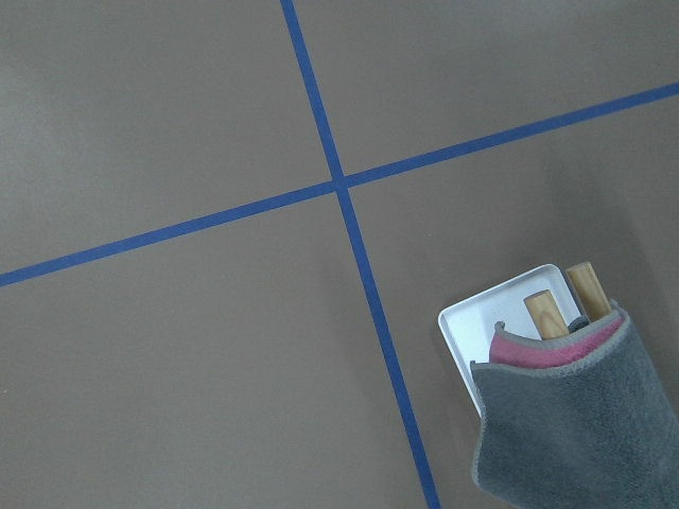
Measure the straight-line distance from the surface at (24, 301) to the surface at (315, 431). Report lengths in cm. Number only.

24.4

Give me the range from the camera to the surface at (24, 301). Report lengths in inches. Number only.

14.9

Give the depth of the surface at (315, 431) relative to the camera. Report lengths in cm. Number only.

37.7

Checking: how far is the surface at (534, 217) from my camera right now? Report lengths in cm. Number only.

38.9

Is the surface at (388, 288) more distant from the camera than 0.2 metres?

yes

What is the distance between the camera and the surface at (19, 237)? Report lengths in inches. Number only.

15.0

